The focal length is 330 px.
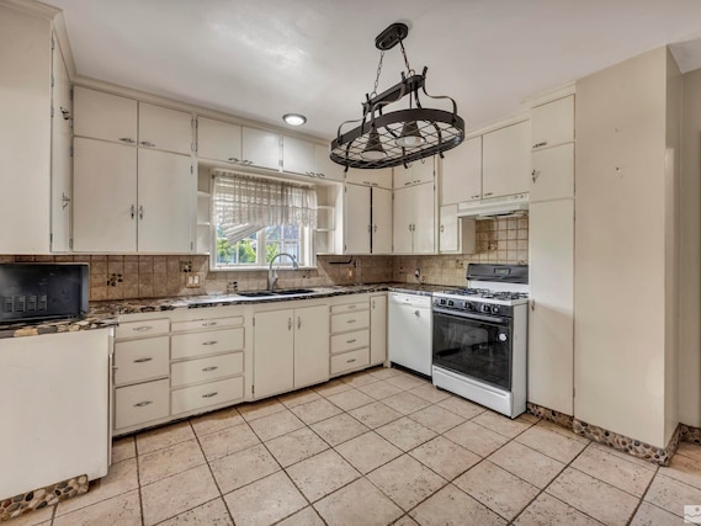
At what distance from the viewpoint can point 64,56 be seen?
216 centimetres

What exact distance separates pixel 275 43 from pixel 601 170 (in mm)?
2340

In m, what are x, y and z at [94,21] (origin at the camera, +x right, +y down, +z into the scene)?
(-1.45, -1.37, 1.94)

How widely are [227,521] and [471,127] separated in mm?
3598

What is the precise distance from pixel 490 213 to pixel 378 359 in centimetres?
200

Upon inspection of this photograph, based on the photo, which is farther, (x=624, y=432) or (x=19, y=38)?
(x=624, y=432)

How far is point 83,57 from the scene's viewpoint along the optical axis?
2.28m

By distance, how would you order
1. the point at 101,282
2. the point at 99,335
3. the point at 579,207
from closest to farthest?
the point at 99,335 → the point at 579,207 → the point at 101,282

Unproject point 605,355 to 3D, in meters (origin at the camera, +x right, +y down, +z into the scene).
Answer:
(1.79, 0.65, 2.23)

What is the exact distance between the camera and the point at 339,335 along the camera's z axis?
137 inches

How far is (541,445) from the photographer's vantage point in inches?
88.1

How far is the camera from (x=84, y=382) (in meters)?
1.91

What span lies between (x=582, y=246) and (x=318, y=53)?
227 cm

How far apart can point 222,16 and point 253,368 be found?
253 cm

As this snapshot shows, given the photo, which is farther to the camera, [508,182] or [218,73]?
[508,182]

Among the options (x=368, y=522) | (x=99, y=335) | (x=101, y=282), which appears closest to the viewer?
(x=368, y=522)

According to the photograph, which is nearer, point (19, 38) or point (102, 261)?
point (19, 38)

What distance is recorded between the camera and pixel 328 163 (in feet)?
12.3

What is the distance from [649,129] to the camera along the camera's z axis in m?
2.03

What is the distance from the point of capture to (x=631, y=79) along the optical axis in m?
2.10

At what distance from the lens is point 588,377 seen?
91.2 inches

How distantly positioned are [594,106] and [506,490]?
258 cm

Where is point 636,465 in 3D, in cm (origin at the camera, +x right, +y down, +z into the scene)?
(180, 127, 200)
